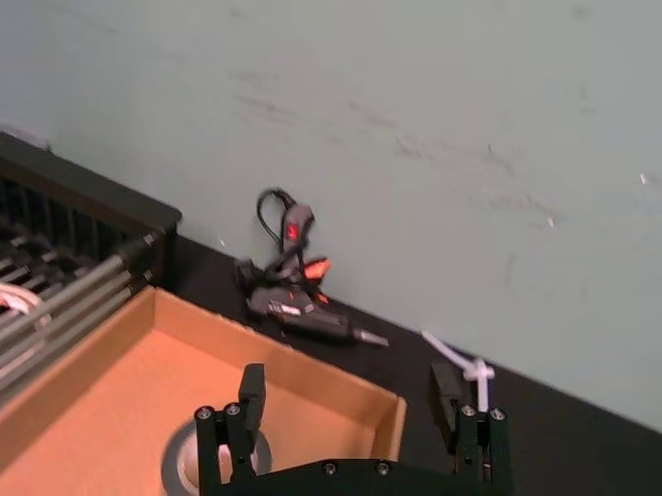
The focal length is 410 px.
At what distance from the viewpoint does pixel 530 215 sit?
1.021 feet

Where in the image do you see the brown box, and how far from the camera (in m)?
(301,366), 0.290 m

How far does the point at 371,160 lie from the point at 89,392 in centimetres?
26.0

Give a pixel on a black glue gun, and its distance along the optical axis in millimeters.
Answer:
[295,295], 345 millimeters

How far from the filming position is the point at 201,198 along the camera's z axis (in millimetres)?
400

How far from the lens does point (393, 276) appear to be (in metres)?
0.374

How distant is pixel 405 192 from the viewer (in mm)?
331

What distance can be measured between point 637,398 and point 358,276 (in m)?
0.276

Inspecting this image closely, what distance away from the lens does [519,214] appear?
1.026 ft

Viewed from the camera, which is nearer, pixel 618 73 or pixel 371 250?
pixel 618 73

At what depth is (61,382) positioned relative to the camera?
237 mm

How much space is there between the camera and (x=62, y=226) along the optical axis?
330 millimetres

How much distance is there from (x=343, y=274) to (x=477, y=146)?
0.165 m

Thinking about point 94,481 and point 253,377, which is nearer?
point 253,377

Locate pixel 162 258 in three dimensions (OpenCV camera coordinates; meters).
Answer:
(-0.124, 0.003, 0.296)

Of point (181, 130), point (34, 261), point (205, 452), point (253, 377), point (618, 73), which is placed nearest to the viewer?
point (205, 452)

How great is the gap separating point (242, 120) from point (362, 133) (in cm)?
10.5

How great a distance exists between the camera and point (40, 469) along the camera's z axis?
222 millimetres

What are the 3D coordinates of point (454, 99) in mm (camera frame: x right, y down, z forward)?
(86, -109, 287)
